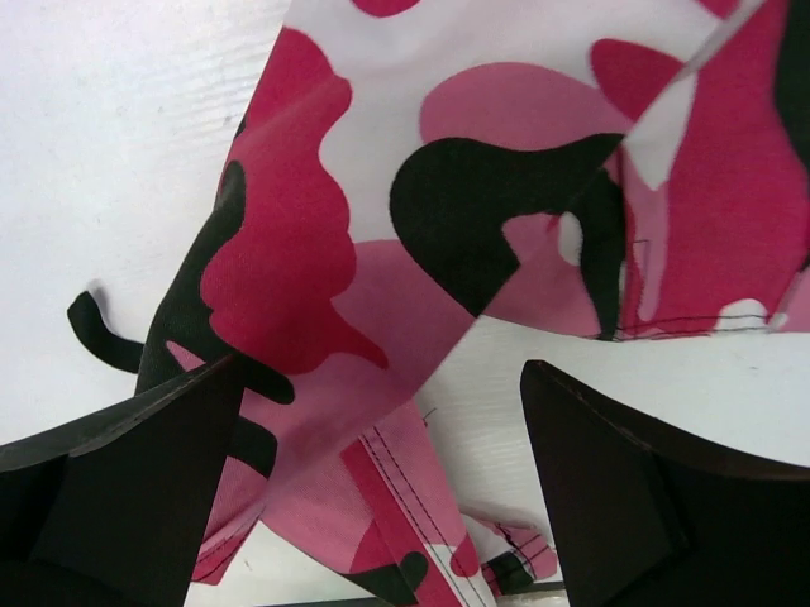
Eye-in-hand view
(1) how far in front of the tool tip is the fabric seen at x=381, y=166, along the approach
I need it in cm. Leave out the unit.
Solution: 3.8
